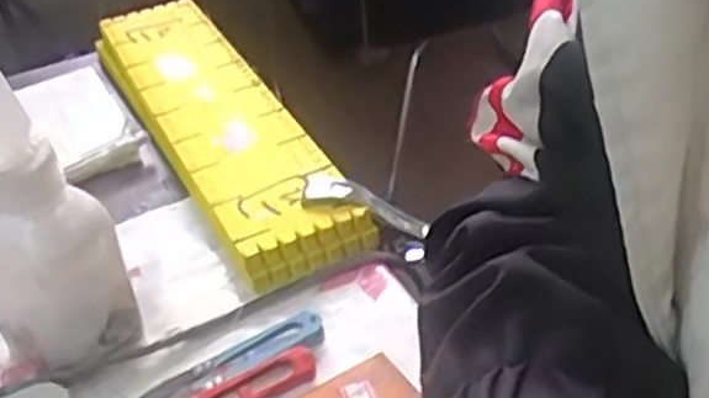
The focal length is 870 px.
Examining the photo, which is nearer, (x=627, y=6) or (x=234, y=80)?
(x=627, y=6)

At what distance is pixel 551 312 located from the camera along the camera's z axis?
267 millimetres

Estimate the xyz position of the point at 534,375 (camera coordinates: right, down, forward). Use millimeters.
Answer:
(54, 53, 259)

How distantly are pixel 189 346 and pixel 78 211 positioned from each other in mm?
92

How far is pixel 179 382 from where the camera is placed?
43.6 centimetres

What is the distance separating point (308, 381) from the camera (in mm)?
430

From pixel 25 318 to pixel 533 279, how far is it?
0.26m

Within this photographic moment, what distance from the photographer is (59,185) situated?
1.336 feet

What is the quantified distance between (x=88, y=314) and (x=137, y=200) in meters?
0.15

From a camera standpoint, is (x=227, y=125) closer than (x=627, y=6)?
No

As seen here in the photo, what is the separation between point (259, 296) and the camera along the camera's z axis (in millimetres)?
482

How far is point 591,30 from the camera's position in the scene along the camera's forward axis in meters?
0.21

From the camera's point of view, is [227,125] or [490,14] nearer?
[227,125]

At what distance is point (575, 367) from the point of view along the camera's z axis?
0.26 m

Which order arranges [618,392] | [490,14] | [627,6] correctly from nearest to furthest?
[627,6] < [618,392] < [490,14]

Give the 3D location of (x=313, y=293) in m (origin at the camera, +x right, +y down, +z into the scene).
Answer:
(-0.022, 0.052, 0.478)

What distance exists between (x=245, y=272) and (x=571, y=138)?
0.24 m

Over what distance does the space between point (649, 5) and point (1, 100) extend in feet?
0.94

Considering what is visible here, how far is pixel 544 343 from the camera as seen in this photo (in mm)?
263

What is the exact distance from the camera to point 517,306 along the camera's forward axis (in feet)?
0.90

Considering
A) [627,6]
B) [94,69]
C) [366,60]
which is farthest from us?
[366,60]

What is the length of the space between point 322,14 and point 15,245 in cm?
102.5

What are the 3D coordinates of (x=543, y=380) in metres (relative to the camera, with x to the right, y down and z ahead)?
(0.056, 0.054, 0.257)
